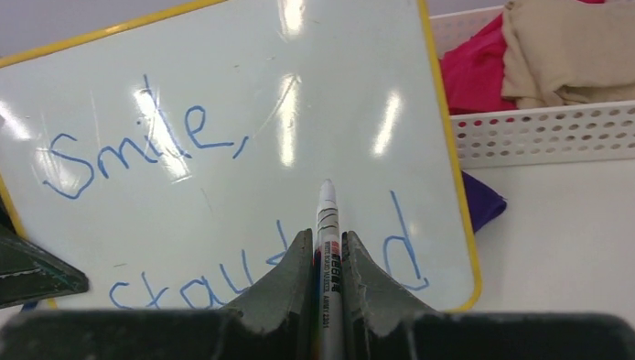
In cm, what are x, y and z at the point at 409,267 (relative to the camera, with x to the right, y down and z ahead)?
(7.3, 6.9, 30.8)

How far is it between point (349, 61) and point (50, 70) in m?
0.220

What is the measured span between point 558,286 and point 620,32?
27.4cm

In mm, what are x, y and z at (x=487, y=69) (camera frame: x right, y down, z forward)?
(189, -123, 437)

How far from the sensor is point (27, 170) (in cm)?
31.5

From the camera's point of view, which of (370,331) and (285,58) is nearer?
(370,331)

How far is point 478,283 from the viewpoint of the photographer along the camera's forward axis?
30.6cm

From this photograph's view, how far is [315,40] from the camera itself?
0.283m

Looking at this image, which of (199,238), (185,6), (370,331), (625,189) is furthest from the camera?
(625,189)

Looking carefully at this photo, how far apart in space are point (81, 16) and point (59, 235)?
529 mm

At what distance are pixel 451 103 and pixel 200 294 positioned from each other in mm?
320

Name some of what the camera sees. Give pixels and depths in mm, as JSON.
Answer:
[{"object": "white marker", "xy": [326, 275], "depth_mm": 113}, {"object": "board", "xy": [221, 127], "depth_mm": 298}]

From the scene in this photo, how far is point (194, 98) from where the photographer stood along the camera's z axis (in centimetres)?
29.6

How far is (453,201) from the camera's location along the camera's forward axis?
0.296m

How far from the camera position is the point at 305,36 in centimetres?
28.3

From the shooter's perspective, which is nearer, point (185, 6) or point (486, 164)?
point (185, 6)

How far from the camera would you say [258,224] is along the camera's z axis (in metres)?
0.309

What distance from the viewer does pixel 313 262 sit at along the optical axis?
0.371ft
